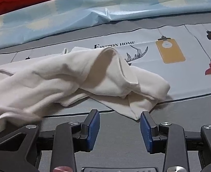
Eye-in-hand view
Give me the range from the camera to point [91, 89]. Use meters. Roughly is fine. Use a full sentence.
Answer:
From the viewpoint of this photo, point [91, 89] is 0.41m away.
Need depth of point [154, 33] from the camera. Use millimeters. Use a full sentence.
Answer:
From the viewpoint of this photo, point [154, 33] is 599mm away.
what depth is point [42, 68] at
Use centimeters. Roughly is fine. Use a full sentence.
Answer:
The estimated depth of point [42, 68] from the camera is 40cm.
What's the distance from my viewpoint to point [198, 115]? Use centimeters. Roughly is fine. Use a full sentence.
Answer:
Point [198, 115] sits 35cm from the camera.
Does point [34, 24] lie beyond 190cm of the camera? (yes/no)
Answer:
no
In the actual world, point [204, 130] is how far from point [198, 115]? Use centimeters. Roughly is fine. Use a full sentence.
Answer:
Point [198, 115] lies at a distance from point [204, 130] of about 30cm.
